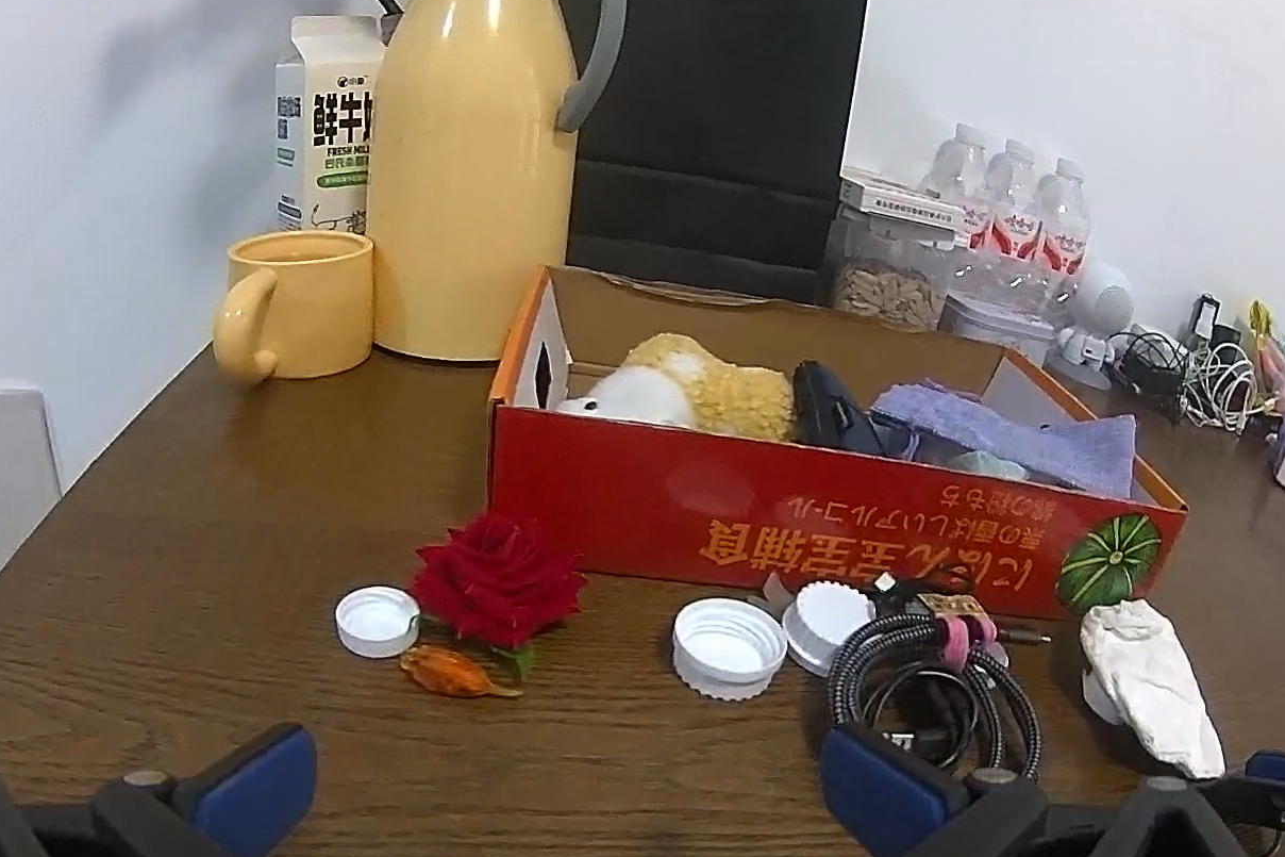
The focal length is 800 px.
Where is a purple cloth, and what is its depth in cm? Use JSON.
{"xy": [1092, 454], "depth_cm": 35.2}
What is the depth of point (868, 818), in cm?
11.7
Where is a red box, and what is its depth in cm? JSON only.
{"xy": [631, 497], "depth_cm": 30.7}
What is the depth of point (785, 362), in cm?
50.6
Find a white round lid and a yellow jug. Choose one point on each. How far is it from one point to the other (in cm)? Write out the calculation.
White round lid: at (377, 617), depth: about 27.8 cm
Yellow jug: at (483, 103), depth: about 42.9 cm
Offset across the image: about 28.9 cm
Depth offset = 42.9 - 27.8 = 15.1 cm
Total distance = sqrt(offset across the image^2 + depth offset^2) = sqrt(28.9^2 + 15.1^2) = 32.6 cm
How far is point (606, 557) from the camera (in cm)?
32.5
